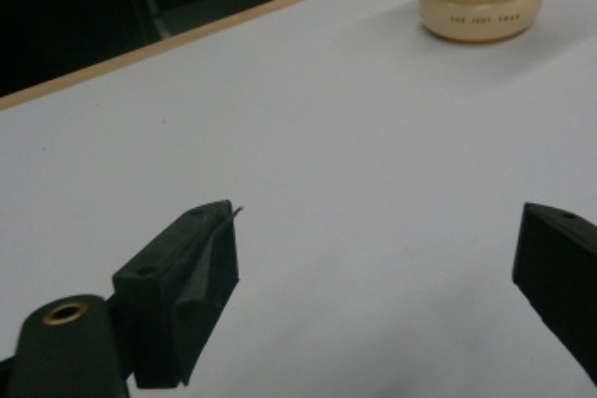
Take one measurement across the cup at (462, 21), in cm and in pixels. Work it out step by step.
Physical span ≈ 9.3 cm
Edges: (422, 21), (534, 21)
Span in pixels = 534 − 422 = 112 px
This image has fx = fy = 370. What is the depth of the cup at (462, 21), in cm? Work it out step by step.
Depth = focal length × physical span / span in pixels = 370 × 9.3 / 112 = 30.7 cm
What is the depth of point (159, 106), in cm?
30.0
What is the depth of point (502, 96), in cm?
25.7
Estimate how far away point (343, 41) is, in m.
0.345
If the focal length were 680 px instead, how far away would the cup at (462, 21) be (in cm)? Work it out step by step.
Depth = focal length × physical span / span in pixels = 680 × 9.3 / 112 = 56.5 cm
